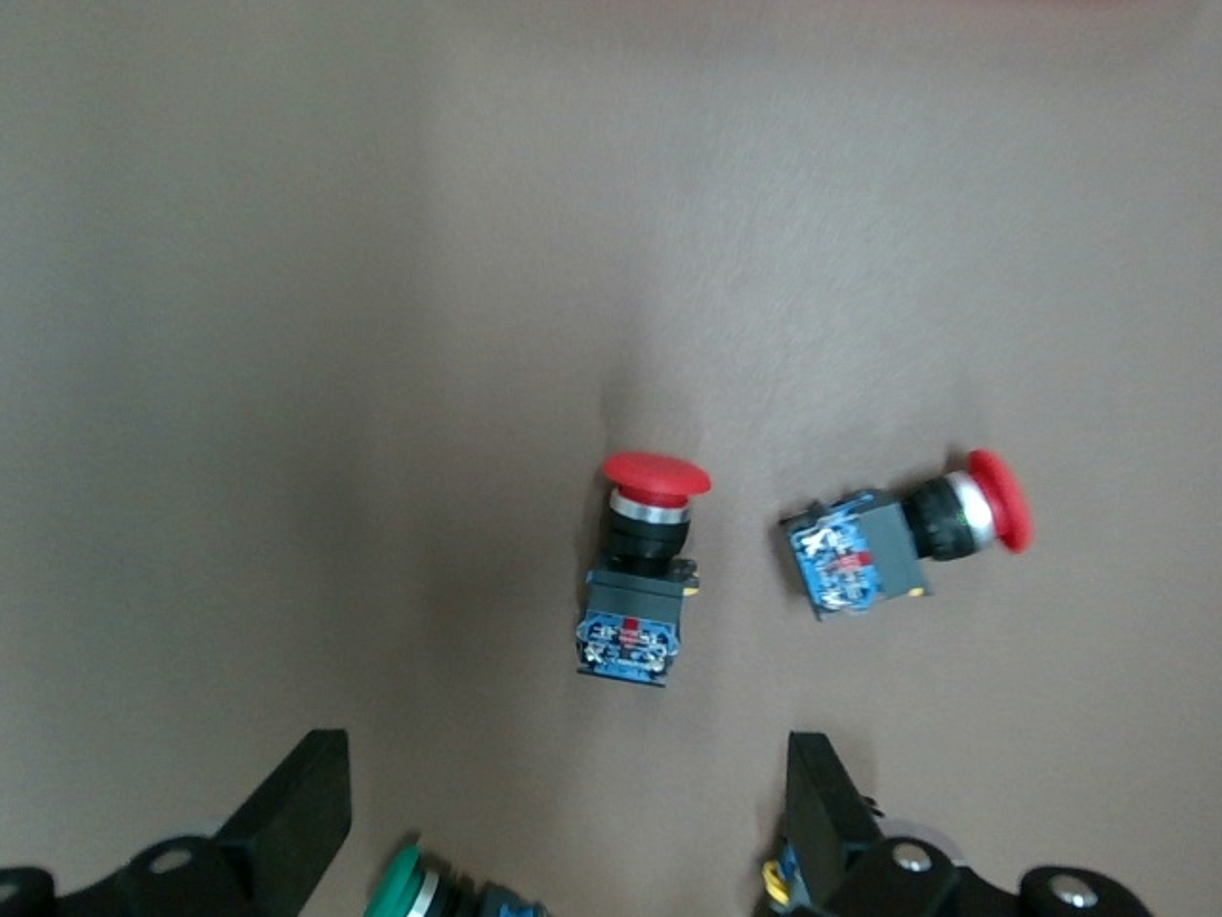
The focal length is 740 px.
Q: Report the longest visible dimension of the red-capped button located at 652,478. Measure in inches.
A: 1.4 inches
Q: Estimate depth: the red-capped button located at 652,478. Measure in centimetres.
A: 24.4 centimetres
